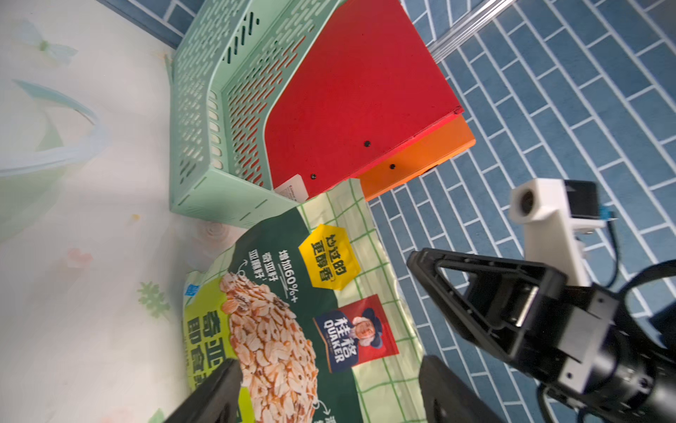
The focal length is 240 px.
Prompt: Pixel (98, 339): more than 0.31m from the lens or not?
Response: no

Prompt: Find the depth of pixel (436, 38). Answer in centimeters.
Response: about 59.2cm

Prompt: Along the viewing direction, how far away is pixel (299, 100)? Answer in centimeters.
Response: about 36.5cm

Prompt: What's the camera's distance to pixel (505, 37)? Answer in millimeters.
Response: about 549mm

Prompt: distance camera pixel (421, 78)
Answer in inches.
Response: about 11.6in

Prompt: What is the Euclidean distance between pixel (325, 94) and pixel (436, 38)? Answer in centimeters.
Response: about 44.9cm

